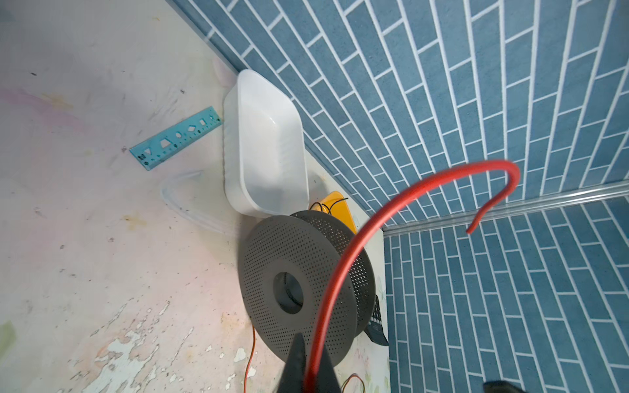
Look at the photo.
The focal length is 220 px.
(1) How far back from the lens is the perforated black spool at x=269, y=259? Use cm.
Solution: 31.1 centimetres.
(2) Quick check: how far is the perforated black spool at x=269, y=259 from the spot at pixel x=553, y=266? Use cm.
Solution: 86.5 centimetres.
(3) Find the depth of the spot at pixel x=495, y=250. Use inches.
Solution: 29.6 inches.
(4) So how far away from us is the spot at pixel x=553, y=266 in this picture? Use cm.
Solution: 65.4 centimetres.
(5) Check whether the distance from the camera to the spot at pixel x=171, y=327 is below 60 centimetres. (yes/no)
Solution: Yes.
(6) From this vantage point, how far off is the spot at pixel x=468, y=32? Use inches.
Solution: 14.9 inches.
